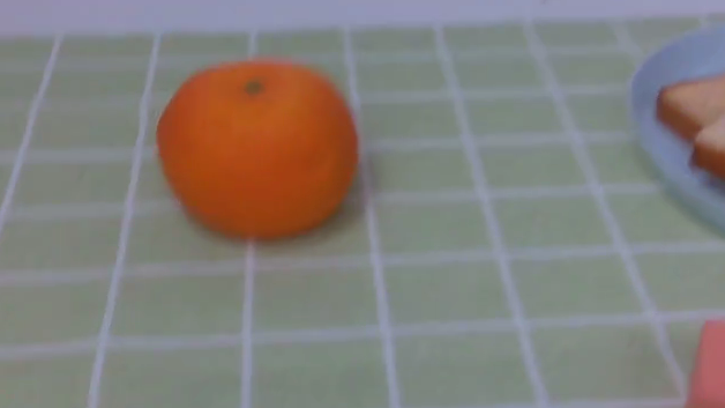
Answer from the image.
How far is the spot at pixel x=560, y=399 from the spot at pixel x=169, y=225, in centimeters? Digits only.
16.8

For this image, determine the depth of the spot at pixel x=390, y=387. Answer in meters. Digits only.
0.343

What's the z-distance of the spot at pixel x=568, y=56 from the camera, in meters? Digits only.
0.520

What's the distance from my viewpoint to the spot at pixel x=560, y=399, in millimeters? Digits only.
339

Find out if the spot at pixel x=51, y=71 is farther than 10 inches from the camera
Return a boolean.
True

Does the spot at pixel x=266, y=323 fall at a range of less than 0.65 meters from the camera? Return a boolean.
True

